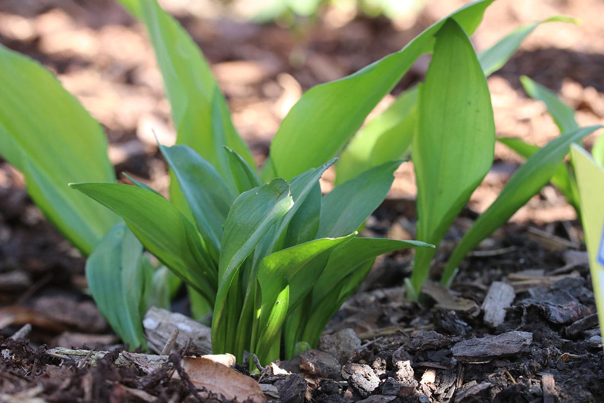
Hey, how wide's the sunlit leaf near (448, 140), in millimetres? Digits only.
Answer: 47
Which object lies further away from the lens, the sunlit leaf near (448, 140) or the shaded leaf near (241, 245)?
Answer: sunlit leaf
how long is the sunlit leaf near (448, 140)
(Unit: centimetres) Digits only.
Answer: 16.1
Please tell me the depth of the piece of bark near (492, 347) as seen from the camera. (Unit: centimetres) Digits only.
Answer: 45.0
